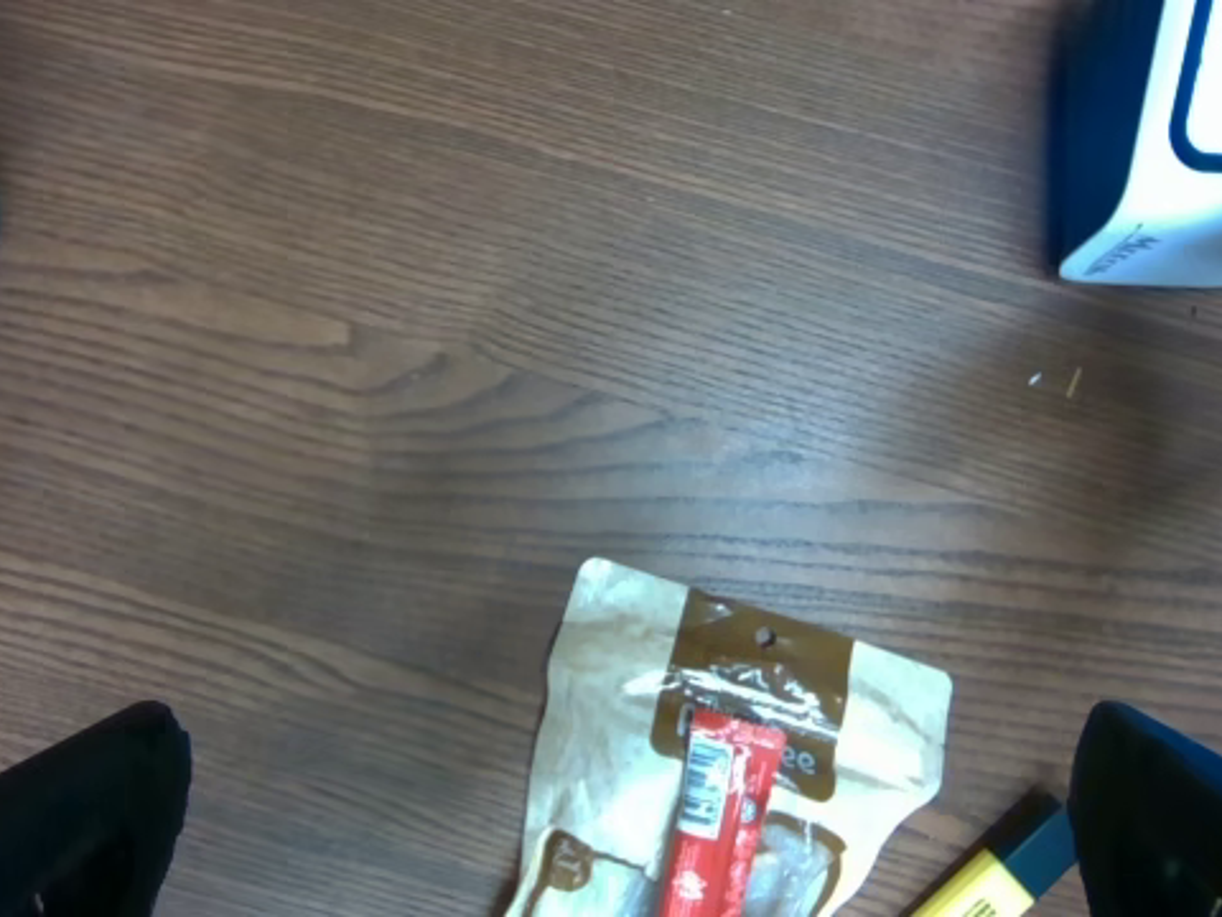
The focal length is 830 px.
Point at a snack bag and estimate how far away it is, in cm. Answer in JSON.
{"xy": [668, 650], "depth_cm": 31.8}
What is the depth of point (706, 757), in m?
0.295
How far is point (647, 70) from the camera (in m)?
0.339
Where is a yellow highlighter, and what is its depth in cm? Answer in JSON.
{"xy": [1011, 869], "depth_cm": 31.3}
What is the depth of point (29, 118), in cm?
33.4
